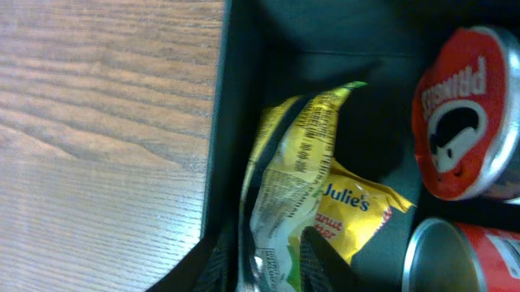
The small yellow packet at (358, 199) sideways from the fingers: how far? No need to be exact. Write numbers in words.
Answer:
Two inches to the right.
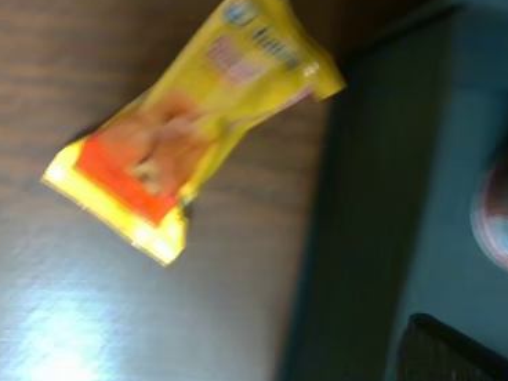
The yellow packet at (249, 66) sideways from the fingers: how far? No need to be exact. Write numbers in words.
Answer:
One inch to the right.
